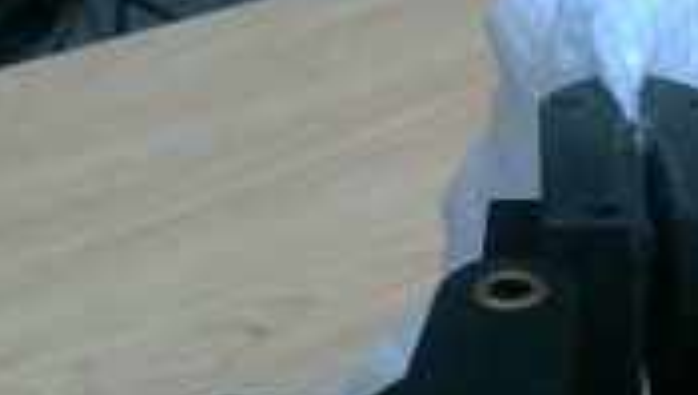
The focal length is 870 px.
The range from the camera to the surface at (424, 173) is 15 in.
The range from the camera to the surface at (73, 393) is 13 in.
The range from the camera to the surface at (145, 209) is 15 in.
